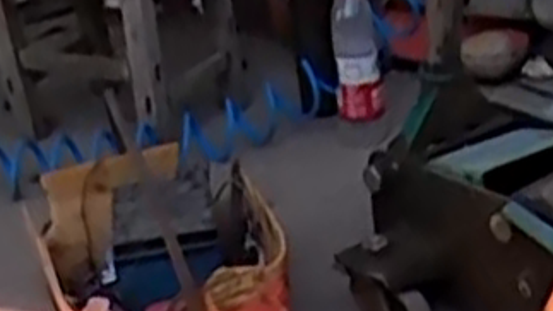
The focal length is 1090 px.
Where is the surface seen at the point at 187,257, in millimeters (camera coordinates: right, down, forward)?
(-77, 88, 955)

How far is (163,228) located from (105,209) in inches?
3.79

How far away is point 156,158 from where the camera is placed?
1099 mm

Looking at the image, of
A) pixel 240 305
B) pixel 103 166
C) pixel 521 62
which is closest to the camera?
pixel 240 305

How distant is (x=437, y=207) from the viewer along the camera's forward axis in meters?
0.96

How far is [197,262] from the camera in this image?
3.141 ft

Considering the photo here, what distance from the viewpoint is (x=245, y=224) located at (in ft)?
3.57

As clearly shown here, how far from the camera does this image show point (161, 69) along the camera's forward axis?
128.9 cm

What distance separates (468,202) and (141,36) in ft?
1.62

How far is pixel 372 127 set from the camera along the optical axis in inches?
52.20

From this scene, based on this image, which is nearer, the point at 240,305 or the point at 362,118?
the point at 240,305

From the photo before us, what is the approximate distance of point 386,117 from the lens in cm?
132.5

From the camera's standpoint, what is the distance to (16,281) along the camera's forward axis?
1.34 m

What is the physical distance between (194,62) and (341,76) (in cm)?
19.1

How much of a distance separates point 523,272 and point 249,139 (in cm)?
51.5

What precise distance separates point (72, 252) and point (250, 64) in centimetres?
54.6

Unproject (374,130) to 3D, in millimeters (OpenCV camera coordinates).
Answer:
(118, -30, 1327)

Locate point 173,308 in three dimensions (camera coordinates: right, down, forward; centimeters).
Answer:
(-8.5, 12.7, 91.6)

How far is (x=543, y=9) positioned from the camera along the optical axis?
143.4cm

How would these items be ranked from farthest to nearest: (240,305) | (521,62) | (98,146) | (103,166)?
(521,62) → (98,146) → (103,166) → (240,305)

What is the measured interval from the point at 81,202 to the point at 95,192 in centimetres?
1.8

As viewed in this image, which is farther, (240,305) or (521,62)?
(521,62)

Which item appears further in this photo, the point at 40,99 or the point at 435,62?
the point at 40,99
